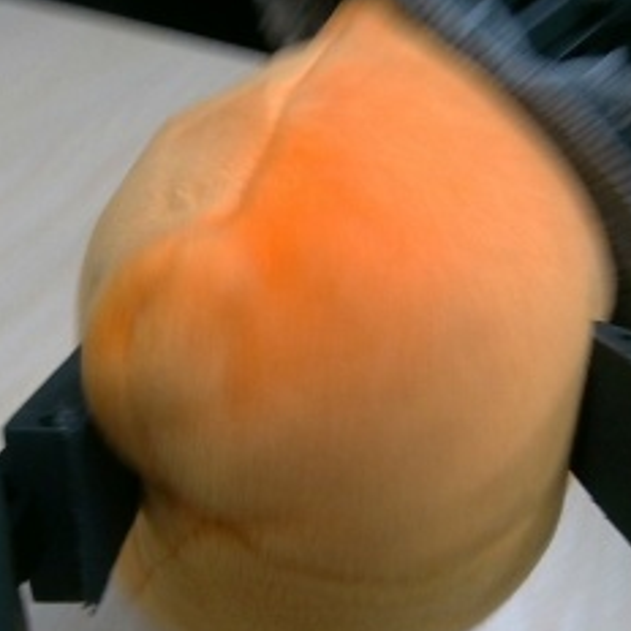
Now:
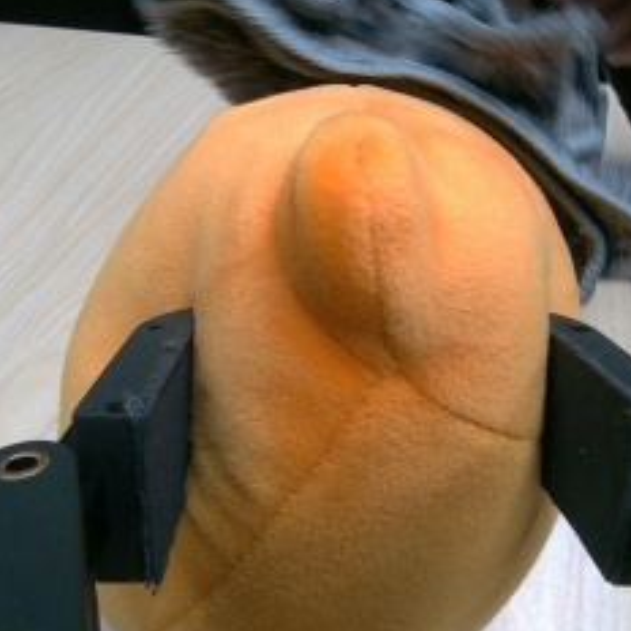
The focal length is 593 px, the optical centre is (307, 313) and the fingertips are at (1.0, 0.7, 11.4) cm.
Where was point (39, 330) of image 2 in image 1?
[60, 332]
